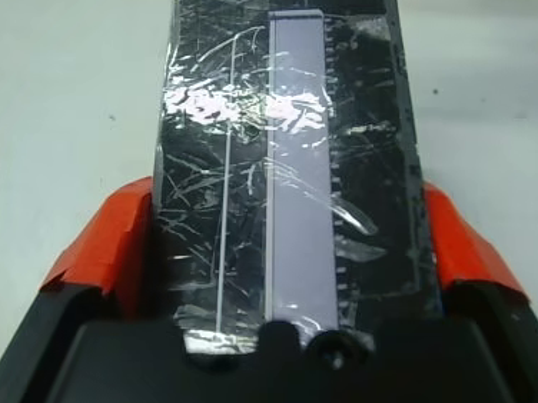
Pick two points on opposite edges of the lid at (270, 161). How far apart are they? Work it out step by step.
True span ≈ 6.6 cm
Opposite edges: (155, 178), (414, 140)
Apparent span = √((414 - 155)² + (178 - 140)²) = 262 px
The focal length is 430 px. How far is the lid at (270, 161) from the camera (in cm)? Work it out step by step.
Depth = focal length · true span / apparent span = 430 · 6.6 / 262 = 10.8 cm
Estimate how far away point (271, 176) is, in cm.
10.6
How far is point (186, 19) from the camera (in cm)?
13.2
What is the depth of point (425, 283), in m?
0.091
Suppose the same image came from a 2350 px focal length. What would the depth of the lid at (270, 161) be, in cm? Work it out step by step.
Depth = focal length · true span / apparent span = 2350 · 6.6 / 262 = 59.2 cm
